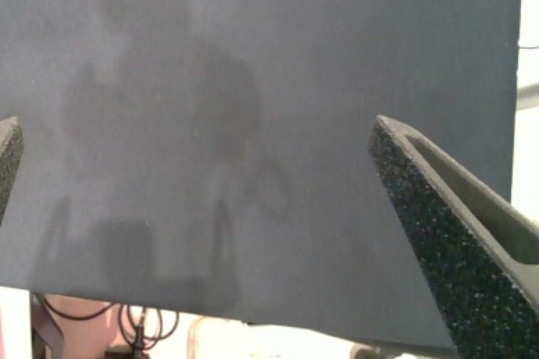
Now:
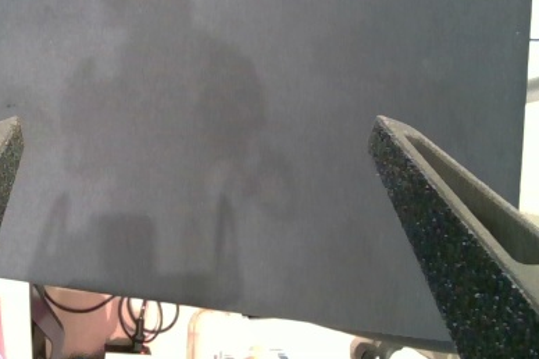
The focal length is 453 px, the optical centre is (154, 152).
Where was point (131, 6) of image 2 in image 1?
[129, 19]
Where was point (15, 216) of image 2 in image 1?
[17, 225]
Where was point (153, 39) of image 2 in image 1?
[151, 52]
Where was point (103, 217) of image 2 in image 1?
[103, 226]
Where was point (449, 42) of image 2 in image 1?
[440, 52]
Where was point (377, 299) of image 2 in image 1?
[372, 305]
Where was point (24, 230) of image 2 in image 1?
[25, 239]
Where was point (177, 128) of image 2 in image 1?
[174, 138]
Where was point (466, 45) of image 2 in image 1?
[456, 55]
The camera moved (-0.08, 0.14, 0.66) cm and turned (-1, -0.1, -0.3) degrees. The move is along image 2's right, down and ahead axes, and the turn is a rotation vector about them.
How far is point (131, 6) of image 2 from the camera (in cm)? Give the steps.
Match in image 1: (129, 19)
Lens distortion: small
Corrected for the turn = (129, 19) rotated by (1, 0.1, 0.3) degrees = (130, 10)
Shift in y = 10 - 6 = 4 px, too small to triangulate
Depth by eye ≈ 30.2 cm
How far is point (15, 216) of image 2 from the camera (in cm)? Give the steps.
Match in image 1: (17, 225)
Lens distortion: small
Corrected for the turn = (17, 225) rotated by (1, 0.1, 0.3) degrees = (18, 216)
Shift in x = 18 - 15 = 3 px, too small to triangulate
Depth by eye ≈ 28.1 cm
